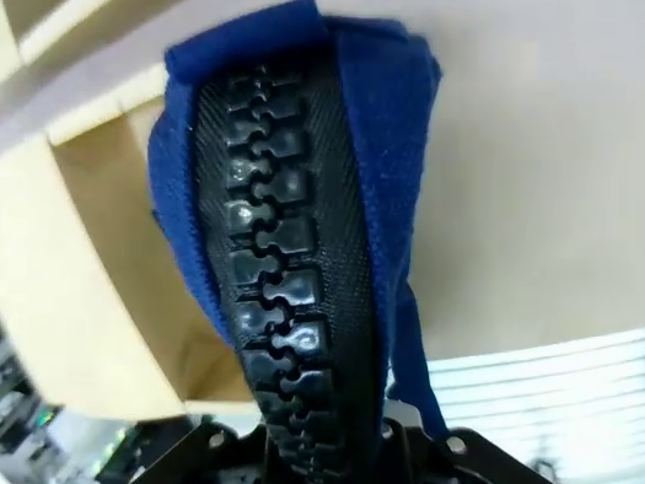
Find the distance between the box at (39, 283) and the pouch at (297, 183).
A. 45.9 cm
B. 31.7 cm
B
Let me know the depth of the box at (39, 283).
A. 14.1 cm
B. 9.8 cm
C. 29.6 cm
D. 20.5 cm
C
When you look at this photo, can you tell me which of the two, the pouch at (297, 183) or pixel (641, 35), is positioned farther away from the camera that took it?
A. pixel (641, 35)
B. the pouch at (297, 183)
A
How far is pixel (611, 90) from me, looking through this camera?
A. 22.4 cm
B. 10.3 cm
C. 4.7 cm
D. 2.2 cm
A
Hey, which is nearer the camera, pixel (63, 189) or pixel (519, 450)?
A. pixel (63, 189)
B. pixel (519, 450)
A
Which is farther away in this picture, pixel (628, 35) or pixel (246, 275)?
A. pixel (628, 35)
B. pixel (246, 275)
A
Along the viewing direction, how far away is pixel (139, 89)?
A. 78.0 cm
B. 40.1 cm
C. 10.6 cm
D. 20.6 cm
D
